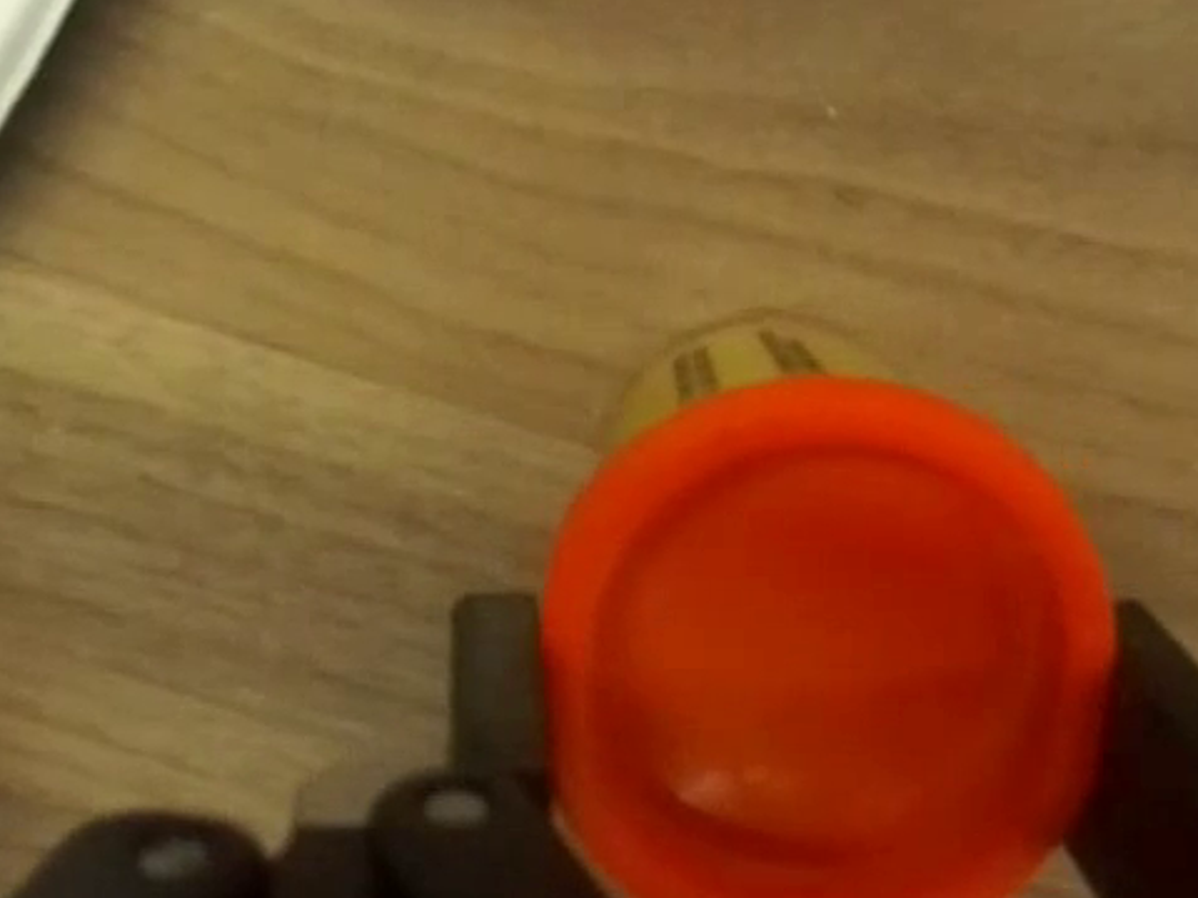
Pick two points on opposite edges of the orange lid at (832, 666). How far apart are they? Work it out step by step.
Real size ≈ 4.7 cm
Opposite edges: (545, 666), (1109, 666)
Size in the image = 1109 - 545 = 564 px
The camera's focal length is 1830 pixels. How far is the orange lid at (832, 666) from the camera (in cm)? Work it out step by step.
Depth = focal length * real size / size in the image = 1830 * 4.7 / 564 = 15.2 cm
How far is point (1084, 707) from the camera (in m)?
0.152
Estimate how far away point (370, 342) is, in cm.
20.7
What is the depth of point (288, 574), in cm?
21.7
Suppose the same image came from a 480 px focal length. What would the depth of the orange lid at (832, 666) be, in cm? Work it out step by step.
Depth = focal length * real size / size in the image = 480 * 4.7 / 564 = 4.0 cm
